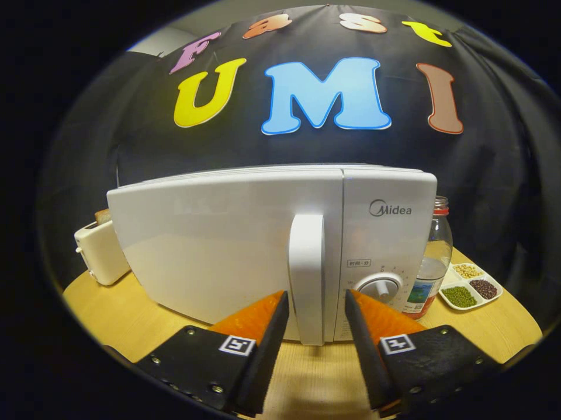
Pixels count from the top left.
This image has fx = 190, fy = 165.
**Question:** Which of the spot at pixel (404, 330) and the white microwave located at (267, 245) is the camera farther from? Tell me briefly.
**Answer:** Probably the white microwave located at (267, 245).

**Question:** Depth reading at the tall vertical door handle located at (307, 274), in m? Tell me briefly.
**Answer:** Close to 0.105 m.

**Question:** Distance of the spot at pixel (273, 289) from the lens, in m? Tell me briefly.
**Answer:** 0.146 m from the camera.

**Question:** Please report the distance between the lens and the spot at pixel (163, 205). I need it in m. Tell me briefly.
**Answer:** Roughly 0.145 m from the viewpoint.

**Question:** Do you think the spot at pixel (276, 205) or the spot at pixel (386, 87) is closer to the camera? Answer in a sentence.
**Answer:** That's the spot at pixel (276, 205).

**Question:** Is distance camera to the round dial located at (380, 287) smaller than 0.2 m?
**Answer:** Yes.

